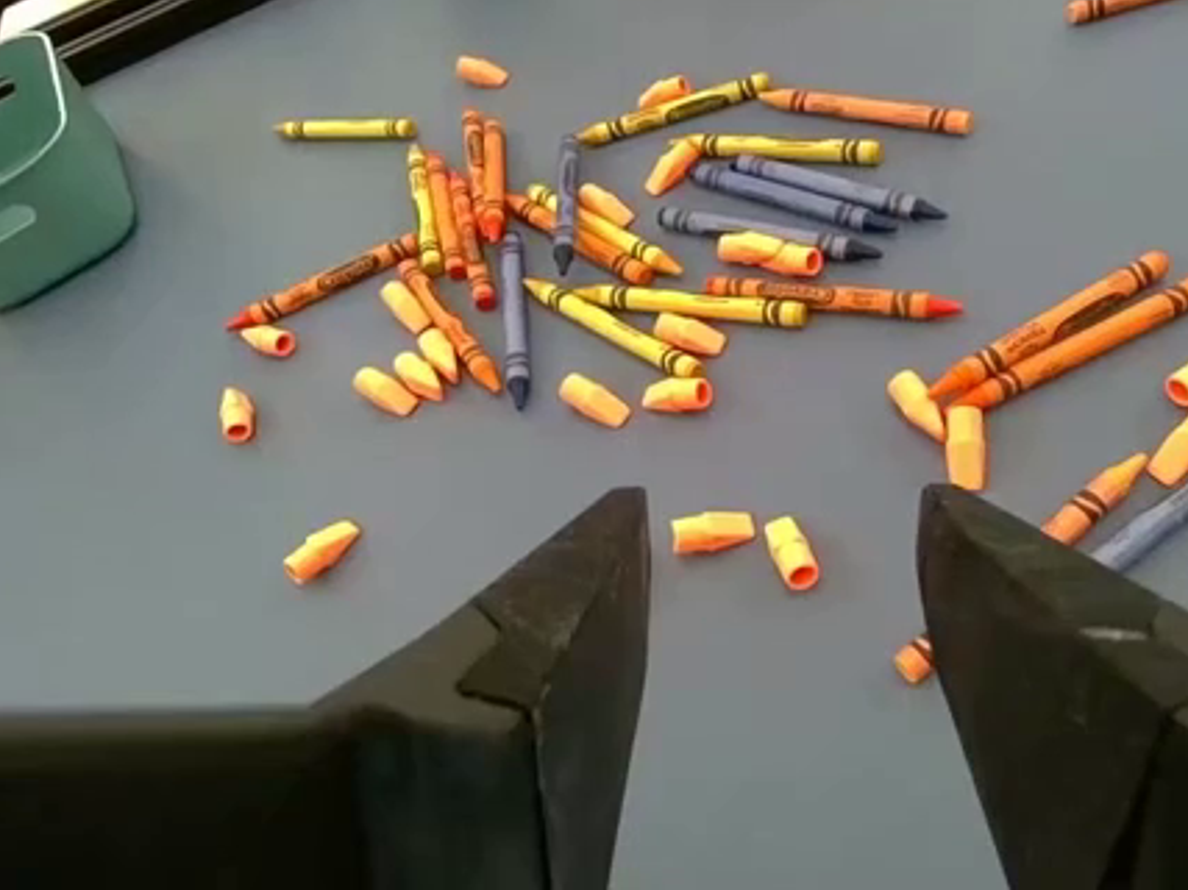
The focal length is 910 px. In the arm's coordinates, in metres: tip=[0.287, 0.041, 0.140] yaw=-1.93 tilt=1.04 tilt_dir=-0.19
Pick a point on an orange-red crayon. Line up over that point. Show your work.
Orange-red crayon: at (1167, 304)
Where the gripper would land: (912, 817)
Gap right in the image: about 0.098 m
Gap up in the image: about 0.140 m
Image right, in the arm's axes = (cos(yaw), sin(yaw)) = (cos(-1.93), sin(-1.93)) = (-0.352, -0.936)
Image up, in the arm's axes = (-sin(yaw), cos(yaw)) = (0.936, -0.352)
Move = gap right * image right + gap up * image up = 0.098 * (-0.352, -0.936) + 0.140 * (0.936, -0.352) = (0.097, -0.141) m
New position = tip + move = (0.287, 0.041) + (0.097, -0.141) = (0.384, -0.100) m
Length of the move = sqrt(0.097^2 + (-0.141)^2) = 0.171 m
Lined up before moving (within 0.02 m)? 0.171 >= 0.02, so no
